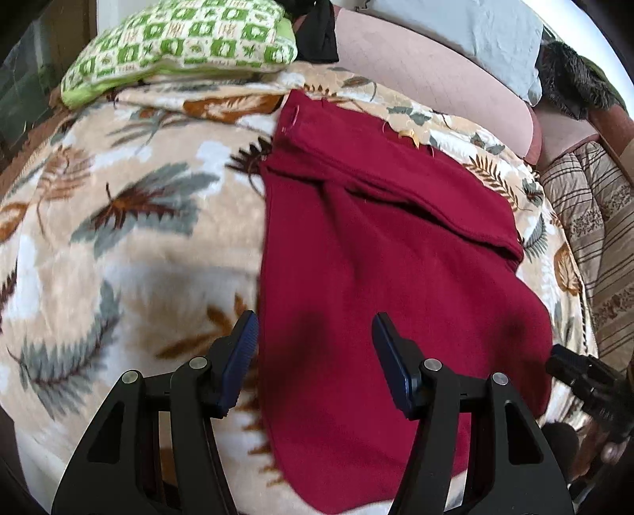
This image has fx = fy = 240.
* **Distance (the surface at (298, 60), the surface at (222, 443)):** 60 centimetres.
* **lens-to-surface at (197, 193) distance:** 22 centimetres.
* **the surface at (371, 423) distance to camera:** 15 centimetres.
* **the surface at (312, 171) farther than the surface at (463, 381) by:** 17 centimetres.
